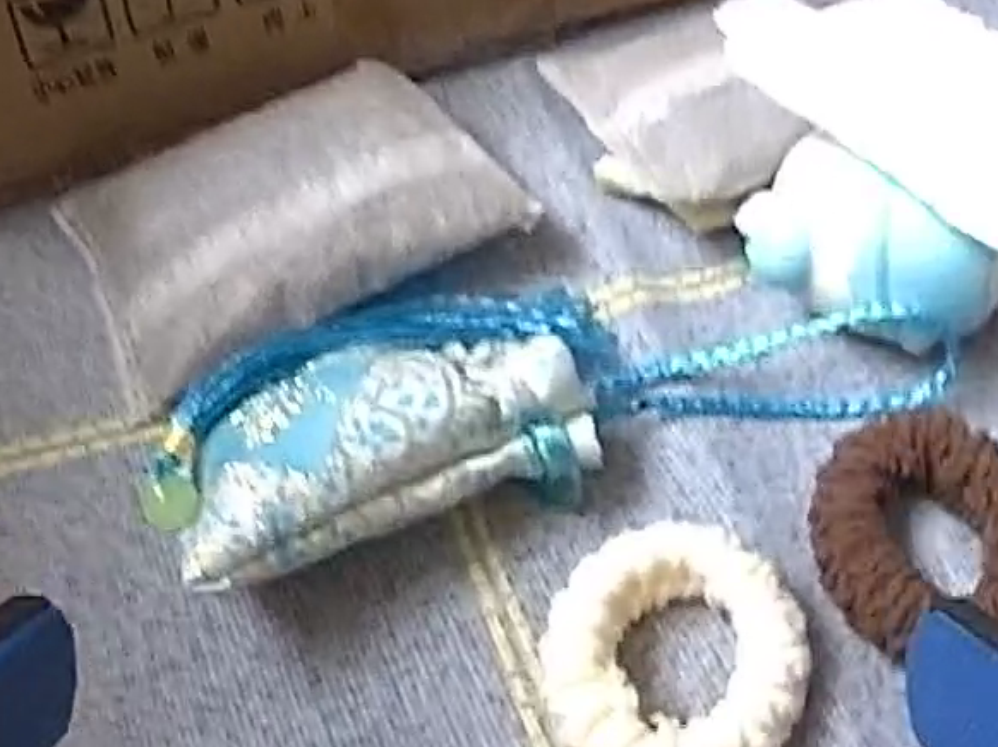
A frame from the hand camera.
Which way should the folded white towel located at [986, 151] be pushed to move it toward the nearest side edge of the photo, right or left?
right
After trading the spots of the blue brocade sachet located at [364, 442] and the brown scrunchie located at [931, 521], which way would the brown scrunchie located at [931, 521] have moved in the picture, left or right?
left
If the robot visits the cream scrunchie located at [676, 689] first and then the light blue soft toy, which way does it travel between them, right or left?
right
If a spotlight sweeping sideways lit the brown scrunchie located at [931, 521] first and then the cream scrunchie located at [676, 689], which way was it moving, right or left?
left
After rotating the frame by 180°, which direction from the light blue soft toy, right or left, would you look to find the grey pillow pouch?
right
